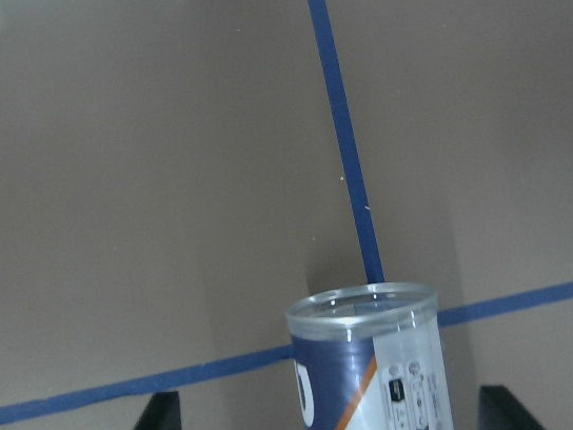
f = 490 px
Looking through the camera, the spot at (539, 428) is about 12cm away.
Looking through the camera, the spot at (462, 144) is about 29cm away.
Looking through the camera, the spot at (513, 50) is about 29cm away.
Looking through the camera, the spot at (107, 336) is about 28cm away.
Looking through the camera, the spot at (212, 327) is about 28cm away.
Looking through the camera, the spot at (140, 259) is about 28cm away.
